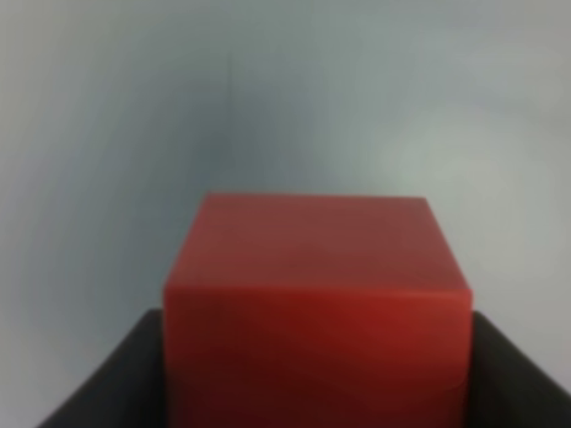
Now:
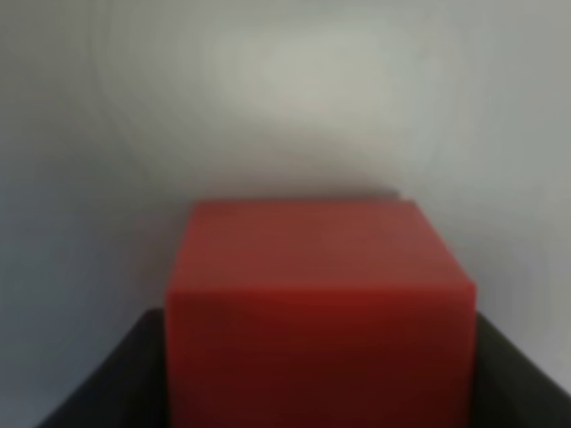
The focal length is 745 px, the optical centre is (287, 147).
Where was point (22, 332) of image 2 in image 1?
[102, 14]
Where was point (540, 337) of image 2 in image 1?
[362, 47]
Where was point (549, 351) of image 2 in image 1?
[368, 56]
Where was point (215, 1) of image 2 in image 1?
out of view
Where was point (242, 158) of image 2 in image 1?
out of view
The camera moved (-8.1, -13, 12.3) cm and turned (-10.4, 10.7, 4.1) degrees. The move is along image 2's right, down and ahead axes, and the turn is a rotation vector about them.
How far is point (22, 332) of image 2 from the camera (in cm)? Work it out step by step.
Match in image 1: (102, 14)
Lens distortion: small
With the camera's turn undone = (102, 14) rotated by (10.4, -10.7, -4.1) degrees = (-85, -126)
Shift in y = -126 - 332 = -458 px
Pixels from centre = -126 - 147 = -273 px
Depth = (focal length · move down - pixels from centre · move ahead) / shift = (745 · (-13) - (-273) · 12.3) / (-458) = (-9685 - (-3357.9)) / (-458) = -6327.1 / (-458) = 13.8 cm
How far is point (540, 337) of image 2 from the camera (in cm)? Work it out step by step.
Match in image 1: (362, 47)
Lens distortion: small
With the camera's turn undone = (362, 47) rotated by (10.4, -10.7, -4.1) degrees = (210, -96)
Shift in y = -96 - 337 = -433 px
Pixels from centre = -96 - 147 = -243 px
Depth = (focal length · move down - pixels from centre · move ahead) / shift = (745 · (-13) - (-243) · 12.3) / (-433) = (-9685 - (-2988.9)) / (-433) = -6696.1 / (-433) = 15.5 cm
